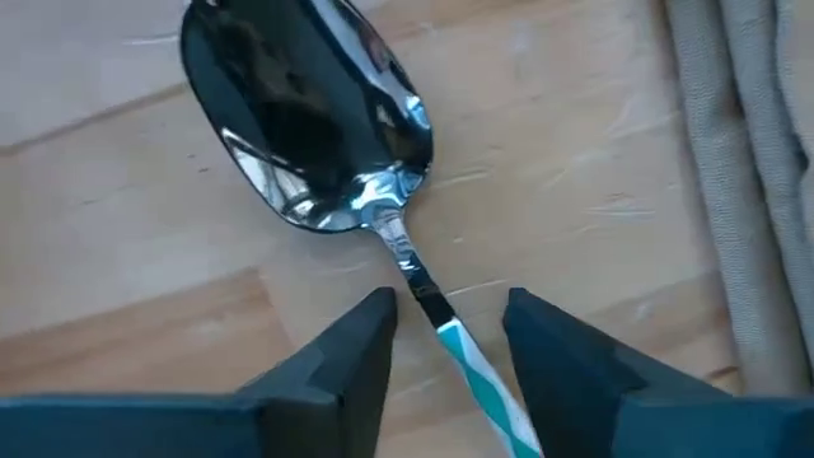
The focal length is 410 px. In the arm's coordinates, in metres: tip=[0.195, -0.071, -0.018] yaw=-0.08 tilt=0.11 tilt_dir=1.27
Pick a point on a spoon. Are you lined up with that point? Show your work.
Spoon: at (332, 140)
Spot straight below the gripper: (448, 305)
Gap right in the picture: about -0.027 m
Gap up in the picture: about 0.043 m
Picture right, in the arm's axes = (cos(yaw), sin(yaw)) = (cos(-0.08), sin(-0.08)) = (0.997, -0.080)
Picture up, in the arm's axes = (-sin(yaw), cos(yaw)) = (0.080, 0.997)
Move = gap right * picture right + gap up * picture up = -0.027 * (0.997, -0.080) + 0.043 * (0.080, 0.997) = (-0.023, 0.045) m
Goal = tip + move = (0.195, -0.071) + (-0.023, 0.045) = (0.172, -0.026) m
Length of the move = sqrt((-0.023)^2 + 0.045^2) = 0.051 m
Lined up (within 0.02 m)? 0.051 >= 0.02, so no
